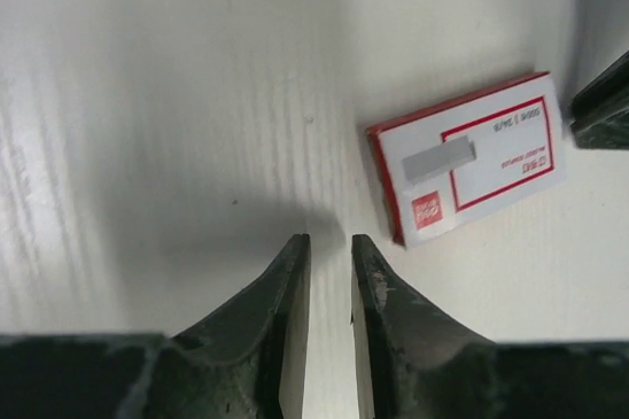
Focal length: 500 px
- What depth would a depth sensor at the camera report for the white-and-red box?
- 0.158 metres.
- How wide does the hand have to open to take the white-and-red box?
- 0.040 metres.
